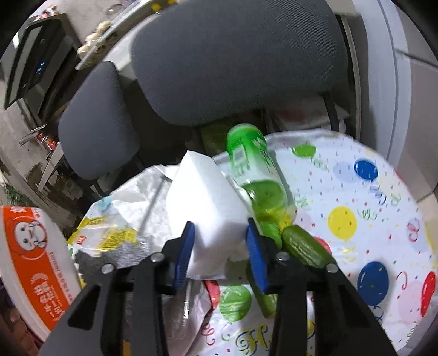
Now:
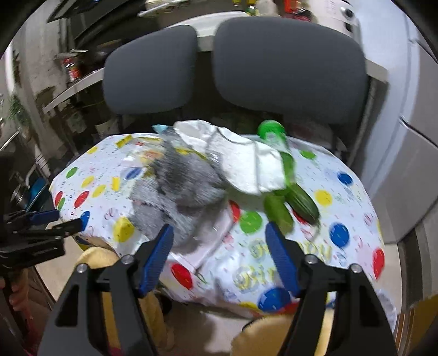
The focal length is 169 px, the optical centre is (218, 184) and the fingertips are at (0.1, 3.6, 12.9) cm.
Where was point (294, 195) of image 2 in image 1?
[289, 242]
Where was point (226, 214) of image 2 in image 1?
[198, 300]
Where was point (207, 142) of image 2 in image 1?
[150, 205]
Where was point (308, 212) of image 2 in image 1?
[314, 265]
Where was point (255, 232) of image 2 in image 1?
[242, 317]
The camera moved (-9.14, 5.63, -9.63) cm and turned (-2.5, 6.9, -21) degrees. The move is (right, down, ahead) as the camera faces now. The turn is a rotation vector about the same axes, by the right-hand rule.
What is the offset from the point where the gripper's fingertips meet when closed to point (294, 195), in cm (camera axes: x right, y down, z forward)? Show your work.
Match in image 1: (289, 242)
Lens distortion: too large to triangulate
Depth by eye ≈ 24.5 cm
Right of the camera ≈ 11.8 cm
Down from the camera ≈ 1.6 cm
From the fingertips = (right, down, depth) − fingertips = (11.8, 1.6, 24.5) − (0.1, 3.6, 12.9) = (11.7, -2.0, 11.6) cm
Is that point where the fingertips would close? no
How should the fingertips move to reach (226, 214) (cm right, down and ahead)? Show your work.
Match in image 1: (198, 300)
Lens distortion: too large to triangulate
Depth by eye ≈ 24.2 cm
Right of the camera = (x − centre x) × depth ÷ focal length = (226 − 218) × 24.2 ÷ 169 = 1.1 cm
Down from the camera = (y − centre y) × depth ÷ focal length = (214 − 184) × 24.2 ÷ 169 = 4.3 cm
From the fingertips = (right, down, depth) − fingertips = (1.1, 4.3, 24.2) − (0.1, 3.6, 12.9) = (1.0, 0.7, 11.3) cm
Is that point where the fingertips would close? no
